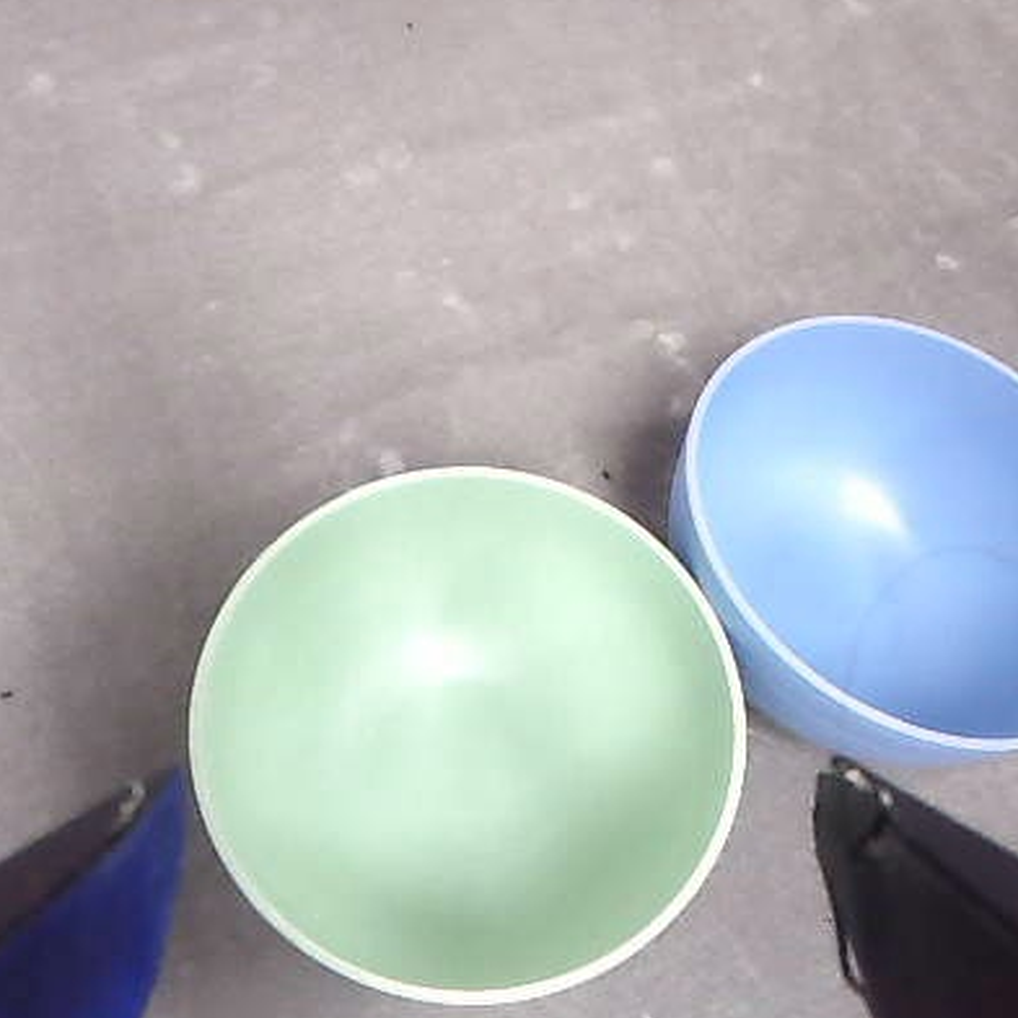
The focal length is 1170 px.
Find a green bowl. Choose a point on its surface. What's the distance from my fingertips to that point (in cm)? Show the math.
Where the fingertips would meet: pixel (503, 801), depth ≈ 13.3 cm
Green bowl: pixel (462, 731), depth ≈ 39.9 cm
Ahead = object depth − fingertip depth = 39.9 − 13.3 = 26.6 cm
Right of the fingertips ≈ -1.4 cm
Down from the fingertips ≈ 3.0 cm
Straight-line distance = √(ahead² + right² + down²) = √(26.6² + (-1.4)² + 3.0²) = 26.8 cm
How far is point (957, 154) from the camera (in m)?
0.540
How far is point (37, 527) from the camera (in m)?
0.429
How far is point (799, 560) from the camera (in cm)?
43.1
